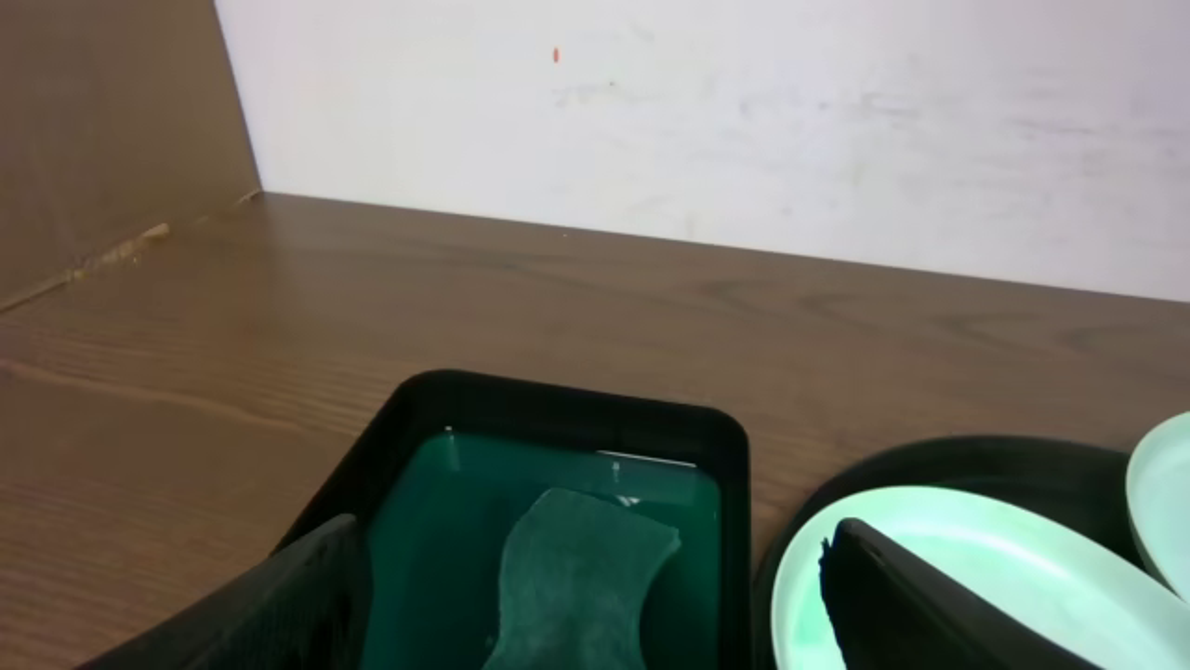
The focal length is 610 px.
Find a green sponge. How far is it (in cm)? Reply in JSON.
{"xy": [588, 551], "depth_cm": 25.5}
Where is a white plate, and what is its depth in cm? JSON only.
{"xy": [1159, 464], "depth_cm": 30.7}
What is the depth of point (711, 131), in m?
0.552
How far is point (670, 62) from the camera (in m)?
0.530
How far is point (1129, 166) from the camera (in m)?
0.498
